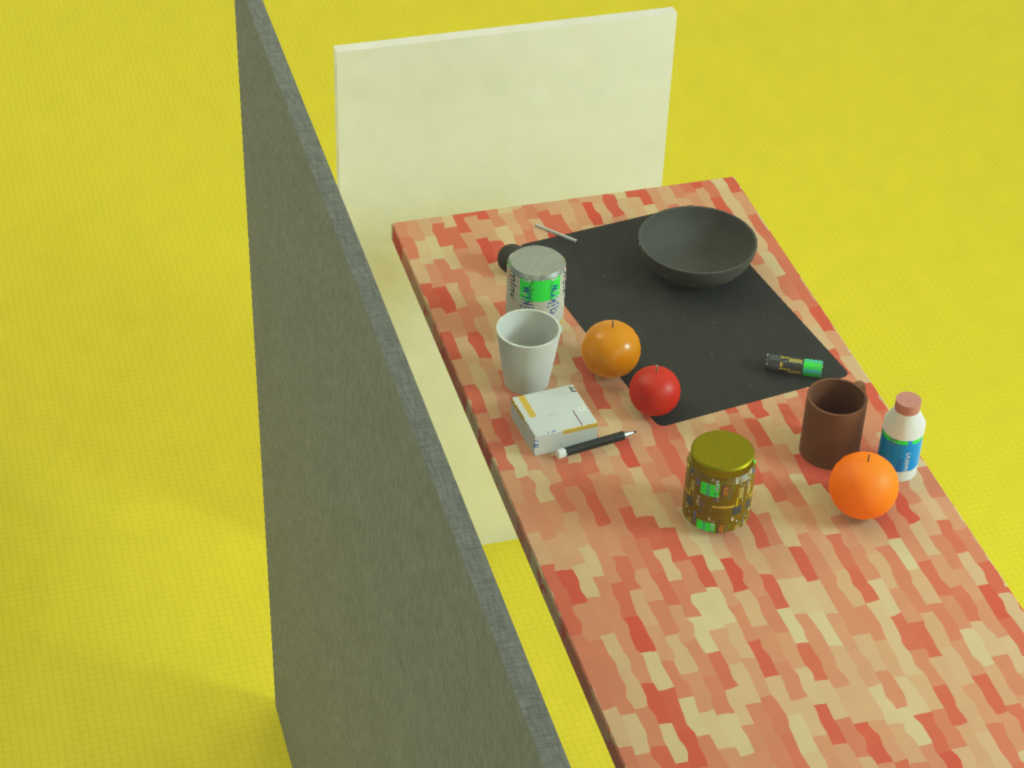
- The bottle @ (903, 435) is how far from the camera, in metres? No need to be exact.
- Around 2.5 meters
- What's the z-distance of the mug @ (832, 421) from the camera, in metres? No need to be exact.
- Around 2.5 meters
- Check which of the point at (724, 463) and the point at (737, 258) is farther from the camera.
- The point at (737, 258)
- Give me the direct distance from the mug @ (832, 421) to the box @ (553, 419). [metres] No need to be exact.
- Around 0.3 meters
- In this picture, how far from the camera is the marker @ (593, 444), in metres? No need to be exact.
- Around 2.5 meters
